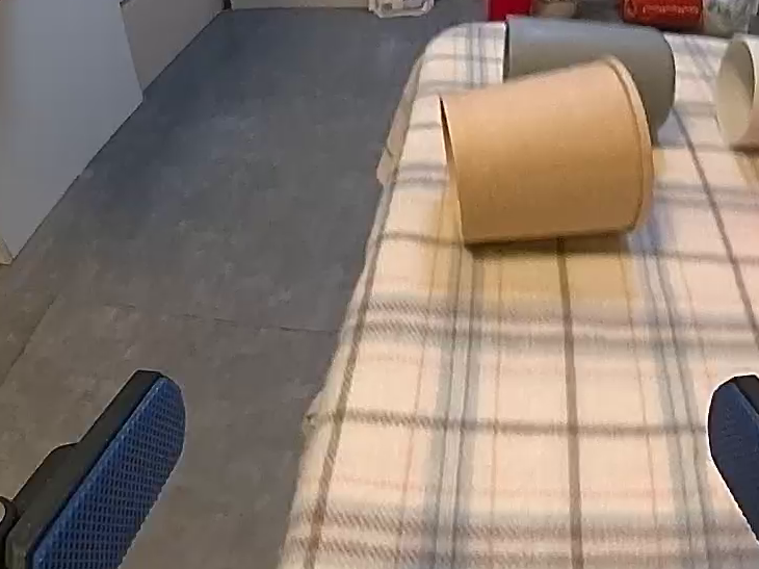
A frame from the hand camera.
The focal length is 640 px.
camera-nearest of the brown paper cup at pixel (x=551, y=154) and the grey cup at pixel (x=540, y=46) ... brown paper cup
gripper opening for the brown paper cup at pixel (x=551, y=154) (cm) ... 9
